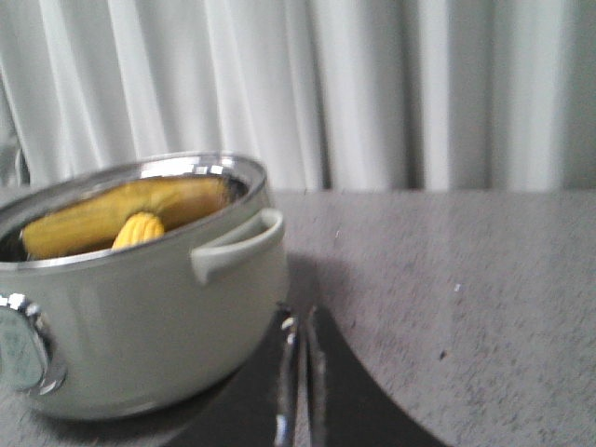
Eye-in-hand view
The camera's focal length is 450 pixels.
> Let me check the distance from the corn seen at (137, 229) to pixel (166, 241). No need to be exact.
Straight line: 14cm.
> Let me check the distance from pixel (469, 304) to pixel (138, 142). No need to be exact.
Straight line: 69cm.
> Let me check the distance from pixel (169, 274) to pixel (23, 208). No need to be exact.
Straight line: 20cm.
> Let me check the distance from pixel (497, 42) to pixel (264, 219). No need to be exact.
Straight line: 45cm.
> Would you say the corn seen at (137, 229) lies more than 30cm from where the camera is?
yes
> Give me the range from the camera to pixel (138, 142). No need to be exact.
The camera is 87cm from pixel (138, 142).
> Pixel (469, 304) and pixel (169, 274): which of them is farther from the lens?
Pixel (469, 304).
